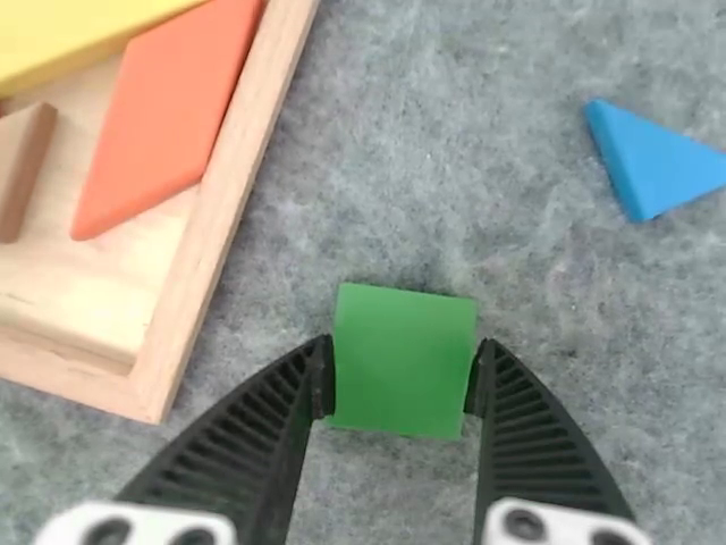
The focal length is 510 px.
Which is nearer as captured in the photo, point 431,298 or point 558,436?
point 558,436

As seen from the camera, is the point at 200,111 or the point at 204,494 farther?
the point at 200,111

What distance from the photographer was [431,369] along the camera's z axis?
0.425 ft

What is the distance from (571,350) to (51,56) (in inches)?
5.96

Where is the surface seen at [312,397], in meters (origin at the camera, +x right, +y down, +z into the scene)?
(-0.010, 0.029, 0.113)

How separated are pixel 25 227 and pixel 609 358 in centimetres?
16.0

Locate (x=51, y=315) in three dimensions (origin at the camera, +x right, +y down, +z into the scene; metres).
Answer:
(-0.079, 0.013, 0.133)

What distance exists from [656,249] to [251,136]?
4.50 inches

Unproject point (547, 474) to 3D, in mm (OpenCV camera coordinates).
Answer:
(31, 34, 86)

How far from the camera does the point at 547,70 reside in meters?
0.142

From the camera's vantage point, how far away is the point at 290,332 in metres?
0.138

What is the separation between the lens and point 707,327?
14.6 centimetres

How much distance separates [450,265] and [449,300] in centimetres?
1.4

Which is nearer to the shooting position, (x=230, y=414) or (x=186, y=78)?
(x=230, y=414)

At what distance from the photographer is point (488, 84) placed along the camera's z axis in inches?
5.55

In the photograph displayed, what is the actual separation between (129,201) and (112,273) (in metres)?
0.021

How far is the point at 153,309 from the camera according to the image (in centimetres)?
13.5

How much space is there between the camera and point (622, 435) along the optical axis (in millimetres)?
145

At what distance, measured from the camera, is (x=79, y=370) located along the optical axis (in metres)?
0.128

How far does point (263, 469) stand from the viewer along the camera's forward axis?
87mm

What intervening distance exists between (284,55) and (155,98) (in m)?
0.033
